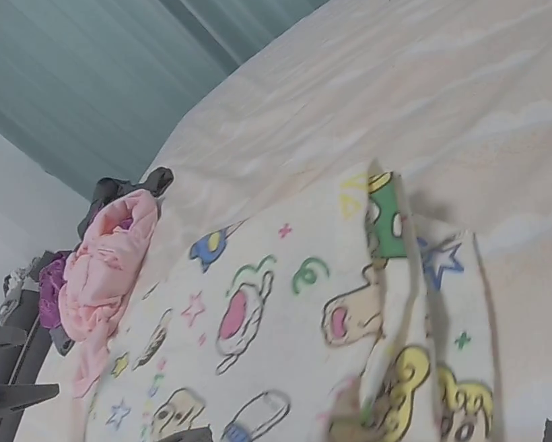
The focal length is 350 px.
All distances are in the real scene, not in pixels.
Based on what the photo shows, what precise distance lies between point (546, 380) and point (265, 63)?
993 mm

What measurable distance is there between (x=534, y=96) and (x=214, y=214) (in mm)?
345

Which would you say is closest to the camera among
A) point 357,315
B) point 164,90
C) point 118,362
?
point 357,315

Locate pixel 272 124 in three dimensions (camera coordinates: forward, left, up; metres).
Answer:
(0.481, 0.007, 0.132)

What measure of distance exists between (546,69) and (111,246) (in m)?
0.577

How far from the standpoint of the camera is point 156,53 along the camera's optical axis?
1.622 meters

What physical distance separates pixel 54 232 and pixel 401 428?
2.618 meters

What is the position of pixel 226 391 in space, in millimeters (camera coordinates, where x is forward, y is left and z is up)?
(165, 28, -83)

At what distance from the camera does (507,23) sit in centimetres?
23.7

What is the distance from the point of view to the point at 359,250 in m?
0.148

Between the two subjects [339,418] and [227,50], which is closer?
[339,418]

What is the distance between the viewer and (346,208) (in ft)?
0.532

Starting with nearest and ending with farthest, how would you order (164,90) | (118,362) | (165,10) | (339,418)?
(339,418) → (118,362) → (165,10) → (164,90)

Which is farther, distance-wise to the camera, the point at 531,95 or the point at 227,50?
the point at 227,50

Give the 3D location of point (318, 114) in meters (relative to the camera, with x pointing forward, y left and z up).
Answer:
(0.383, -0.045, 0.119)

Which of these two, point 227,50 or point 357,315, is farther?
point 227,50

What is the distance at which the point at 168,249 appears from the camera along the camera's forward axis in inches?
18.70

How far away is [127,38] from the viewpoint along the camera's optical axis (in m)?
1.585

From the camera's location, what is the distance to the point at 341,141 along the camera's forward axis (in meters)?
0.296

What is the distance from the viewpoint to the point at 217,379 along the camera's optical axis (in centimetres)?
17.6

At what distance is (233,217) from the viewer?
1.208ft

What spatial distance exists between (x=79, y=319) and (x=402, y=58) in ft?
1.791

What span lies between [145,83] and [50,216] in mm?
1152
